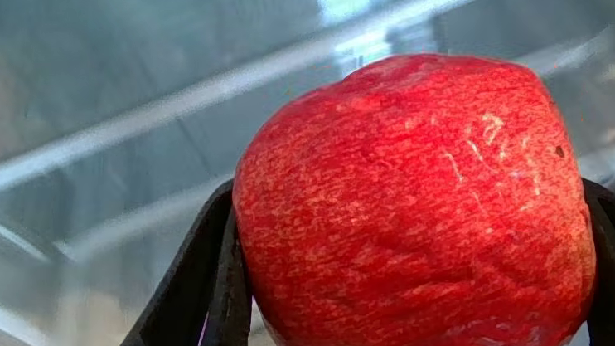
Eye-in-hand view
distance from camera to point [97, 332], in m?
0.475 meters.

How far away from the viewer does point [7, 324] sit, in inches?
17.2 inches.

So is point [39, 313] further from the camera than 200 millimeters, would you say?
Yep.

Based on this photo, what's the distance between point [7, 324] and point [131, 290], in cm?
Around 9.1 centimeters.

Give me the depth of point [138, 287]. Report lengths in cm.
Estimated at 47.5 centimeters.

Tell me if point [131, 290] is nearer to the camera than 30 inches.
Yep.

